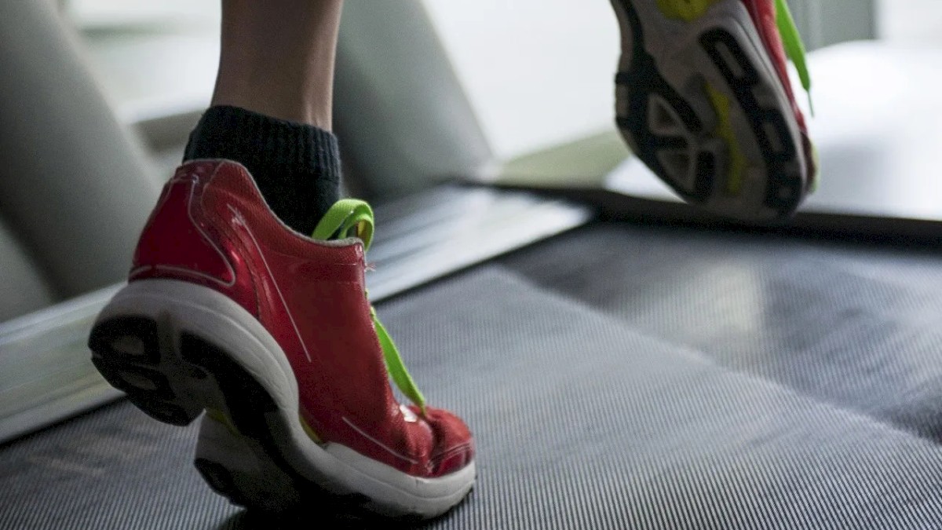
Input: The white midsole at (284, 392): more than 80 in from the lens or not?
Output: no
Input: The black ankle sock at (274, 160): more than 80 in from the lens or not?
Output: no
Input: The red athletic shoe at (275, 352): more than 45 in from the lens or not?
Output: no
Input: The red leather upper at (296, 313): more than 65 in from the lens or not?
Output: no
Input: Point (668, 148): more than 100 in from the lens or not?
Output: no
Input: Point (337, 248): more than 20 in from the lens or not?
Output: yes
